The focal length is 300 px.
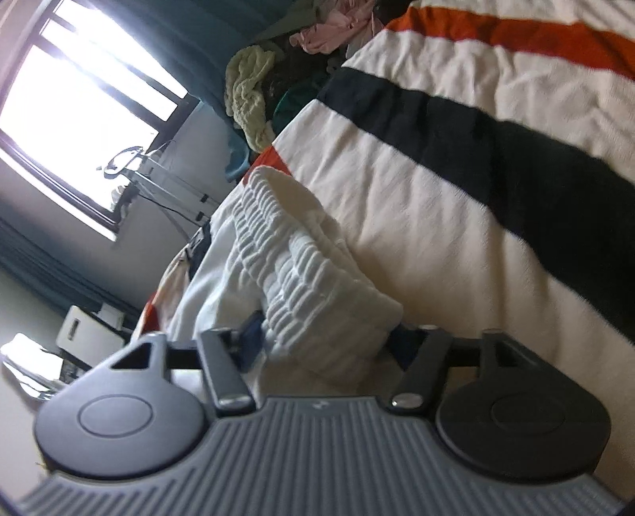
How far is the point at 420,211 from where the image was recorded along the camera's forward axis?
0.755 ft

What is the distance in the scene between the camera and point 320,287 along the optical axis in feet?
0.37

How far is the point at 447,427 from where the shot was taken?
0.153ft

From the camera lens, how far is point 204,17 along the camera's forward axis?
107.9 centimetres

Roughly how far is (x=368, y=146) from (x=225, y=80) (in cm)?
129.2

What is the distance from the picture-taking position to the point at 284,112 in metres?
1.07

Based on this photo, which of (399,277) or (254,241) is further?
(399,277)

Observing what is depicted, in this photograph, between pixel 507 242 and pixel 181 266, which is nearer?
pixel 507 242

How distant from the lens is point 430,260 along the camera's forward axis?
19.9 cm

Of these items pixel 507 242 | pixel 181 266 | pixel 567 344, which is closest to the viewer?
pixel 567 344

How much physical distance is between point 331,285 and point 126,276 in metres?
2.02

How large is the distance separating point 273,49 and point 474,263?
4.393 ft

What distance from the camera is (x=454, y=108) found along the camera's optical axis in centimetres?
26.4

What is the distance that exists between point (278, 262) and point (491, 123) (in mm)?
225

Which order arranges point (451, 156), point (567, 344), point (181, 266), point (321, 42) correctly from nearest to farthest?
point (567, 344)
point (451, 156)
point (181, 266)
point (321, 42)

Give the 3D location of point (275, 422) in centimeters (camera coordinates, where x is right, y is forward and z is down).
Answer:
(-1.0, 5.2, 3.5)

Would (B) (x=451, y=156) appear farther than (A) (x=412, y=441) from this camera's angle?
Yes

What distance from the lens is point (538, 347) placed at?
11.9 centimetres

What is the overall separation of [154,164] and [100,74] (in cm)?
76.4

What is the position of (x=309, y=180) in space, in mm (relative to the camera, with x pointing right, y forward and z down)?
(-19, 391, -90)

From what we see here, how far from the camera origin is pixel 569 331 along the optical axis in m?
0.11

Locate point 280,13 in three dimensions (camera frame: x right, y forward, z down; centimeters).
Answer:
(-22.3, 119.0, -123.1)

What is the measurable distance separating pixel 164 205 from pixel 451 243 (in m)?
1.55
